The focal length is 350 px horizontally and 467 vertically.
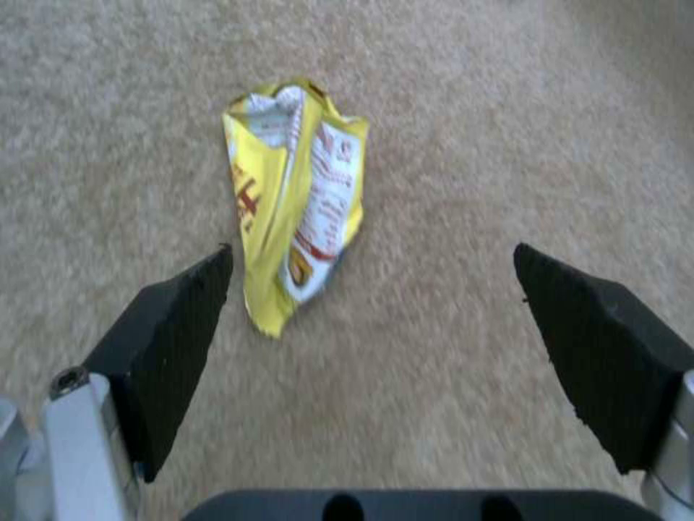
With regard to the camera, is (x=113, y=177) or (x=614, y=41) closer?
(x=113, y=177)

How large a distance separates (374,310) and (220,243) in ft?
0.266

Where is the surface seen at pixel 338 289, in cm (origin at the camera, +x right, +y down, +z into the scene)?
(-0.5, 1.1, 18.1)

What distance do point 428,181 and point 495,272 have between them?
0.199 feet

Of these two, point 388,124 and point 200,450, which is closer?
point 200,450

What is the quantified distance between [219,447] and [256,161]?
0.327 ft

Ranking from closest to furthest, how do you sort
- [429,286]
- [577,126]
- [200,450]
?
[200,450] → [429,286] → [577,126]

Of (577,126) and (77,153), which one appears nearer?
(77,153)

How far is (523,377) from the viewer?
201mm

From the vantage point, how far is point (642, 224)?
0.988ft

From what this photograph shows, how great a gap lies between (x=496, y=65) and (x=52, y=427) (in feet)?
1.140

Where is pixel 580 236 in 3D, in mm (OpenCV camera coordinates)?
(177, -15, 266)

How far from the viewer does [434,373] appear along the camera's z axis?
0.598 ft

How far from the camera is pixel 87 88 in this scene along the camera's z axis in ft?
0.571

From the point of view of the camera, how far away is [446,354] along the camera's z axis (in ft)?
0.619

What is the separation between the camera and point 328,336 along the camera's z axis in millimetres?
170

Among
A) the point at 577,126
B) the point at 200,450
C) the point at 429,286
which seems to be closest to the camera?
the point at 200,450

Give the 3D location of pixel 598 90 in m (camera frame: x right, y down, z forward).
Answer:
(0.262, -0.135, 0.366)

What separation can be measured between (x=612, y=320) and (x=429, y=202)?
145 millimetres

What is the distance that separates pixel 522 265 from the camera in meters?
0.121

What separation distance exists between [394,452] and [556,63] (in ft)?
1.141

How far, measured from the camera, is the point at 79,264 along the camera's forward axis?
0.145 metres

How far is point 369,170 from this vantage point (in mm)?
215
